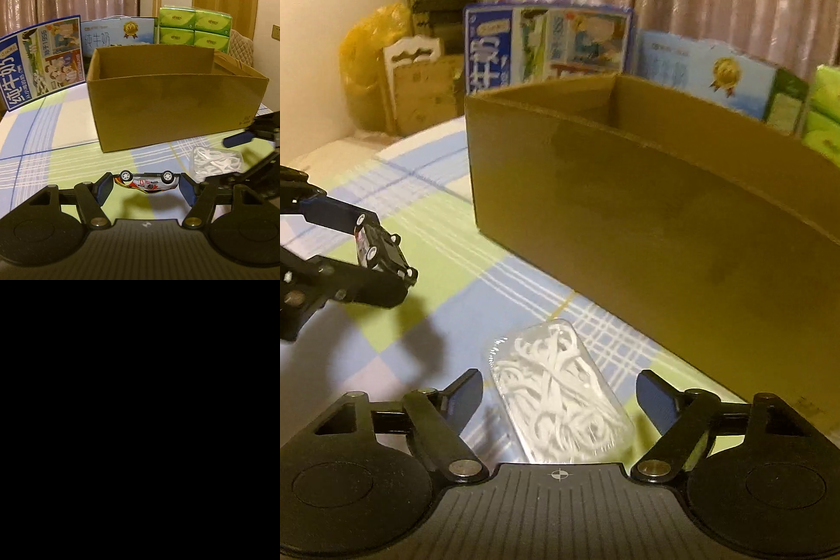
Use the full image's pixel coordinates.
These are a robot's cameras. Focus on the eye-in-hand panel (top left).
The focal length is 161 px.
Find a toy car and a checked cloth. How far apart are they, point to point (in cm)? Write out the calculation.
Toy car: at (147, 183), depth ≈ 13.9 cm
Checked cloth: at (43, 155), depth ≈ 25.1 cm
Difference across the image ≈ 19.1 cm
Depth difference = 25.1 − 13.9 = 11.2 cm
Distance = √(difference across the image² + depth difference²) = √(19.1² + 11.2²) = 22.1 cm
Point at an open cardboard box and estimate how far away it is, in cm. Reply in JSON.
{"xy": [172, 112], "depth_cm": 23.7}
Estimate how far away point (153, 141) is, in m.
0.272
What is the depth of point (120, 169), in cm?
23.9
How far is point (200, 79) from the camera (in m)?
0.206
